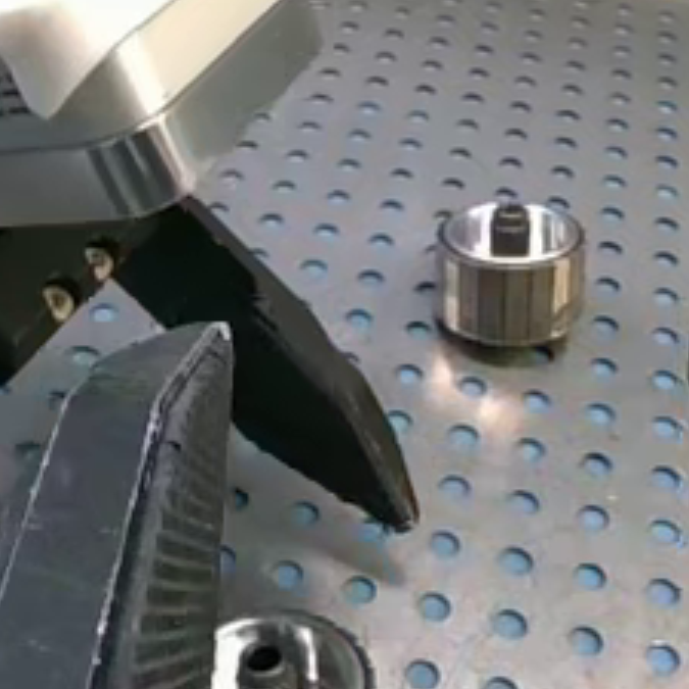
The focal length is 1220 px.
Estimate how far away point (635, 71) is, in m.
0.400
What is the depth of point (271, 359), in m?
0.231
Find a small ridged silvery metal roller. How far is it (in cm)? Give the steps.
Location: (506, 255)
Opposite edges: (439, 275), (583, 275)
Span in pixels = 583 - 439 = 144 px
Physical span: about 3.4 cm
Distance = focal length * physical span / span in pixels = 1220 * 3.4 / 144 = 28.8 cm
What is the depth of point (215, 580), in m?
0.089
